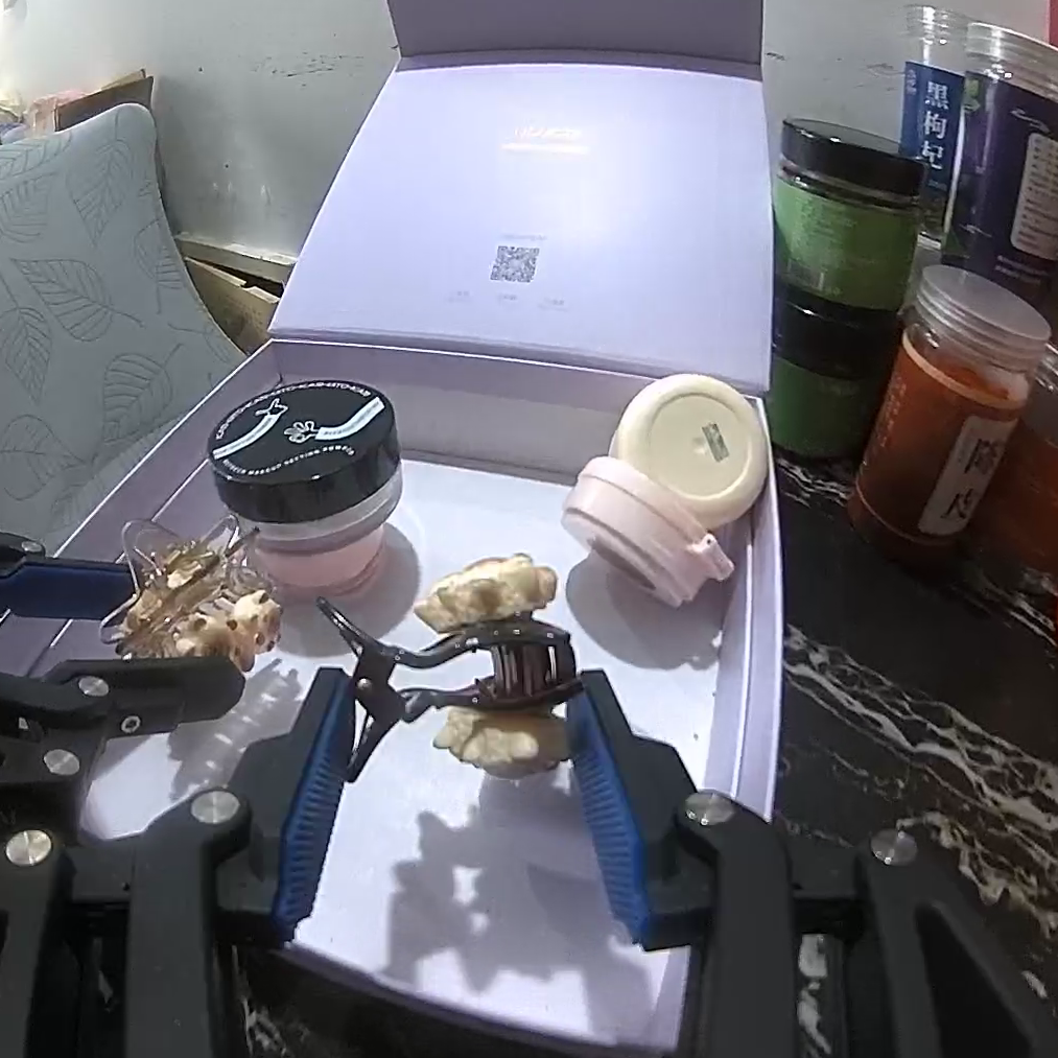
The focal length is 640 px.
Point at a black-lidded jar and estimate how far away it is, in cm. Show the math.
Position in the image: (304, 461)
Edges: (222, 502), (400, 474)
Size in pixels = √((400 - 222)² + (502 - 474)²) = 180 px
Actual size ≈ 6.1 cm
Depth = focal length × actual size / size in pixels = 640 × 6.1 / 180 = 21.7 cm
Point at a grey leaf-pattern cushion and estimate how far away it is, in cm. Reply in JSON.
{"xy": [54, 324], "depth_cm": 66.9}
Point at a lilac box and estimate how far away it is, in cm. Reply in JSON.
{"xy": [542, 230], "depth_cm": 27.0}
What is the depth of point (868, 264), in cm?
22.0
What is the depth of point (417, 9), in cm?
30.8
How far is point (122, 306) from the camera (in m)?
0.733
